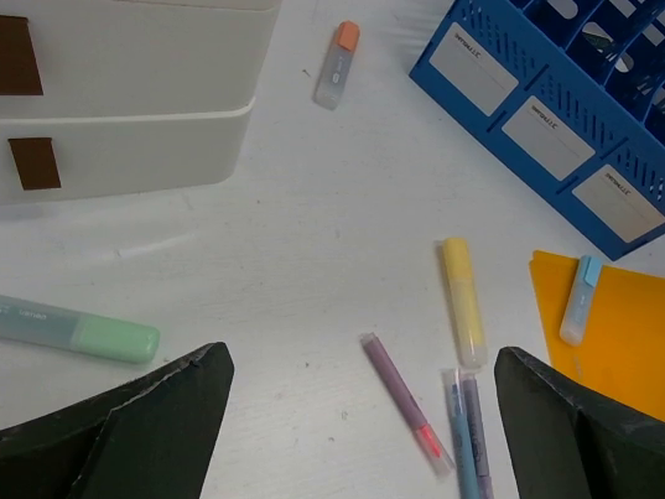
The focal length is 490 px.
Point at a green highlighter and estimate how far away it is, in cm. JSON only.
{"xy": [22, 321], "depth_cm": 28.5}
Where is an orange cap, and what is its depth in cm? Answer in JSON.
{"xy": [347, 36], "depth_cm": 49.6}
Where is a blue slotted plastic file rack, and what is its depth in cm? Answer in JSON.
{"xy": [617, 104], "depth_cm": 44.3}
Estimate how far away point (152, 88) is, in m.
0.27
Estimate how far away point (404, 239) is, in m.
0.44
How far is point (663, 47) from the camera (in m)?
0.60
